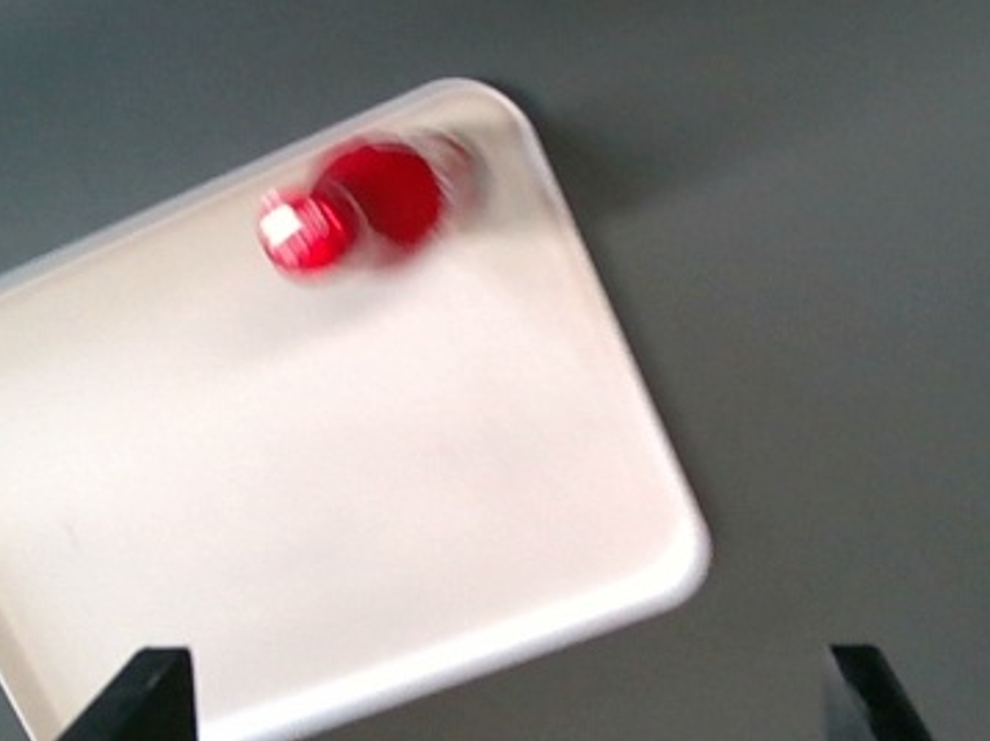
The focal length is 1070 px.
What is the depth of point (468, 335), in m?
0.48
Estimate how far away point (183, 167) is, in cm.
47.9
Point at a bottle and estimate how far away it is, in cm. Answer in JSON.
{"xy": [366, 200], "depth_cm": 40.8}
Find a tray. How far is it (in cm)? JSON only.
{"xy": [277, 465], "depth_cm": 49.7}
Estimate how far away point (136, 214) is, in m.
0.48
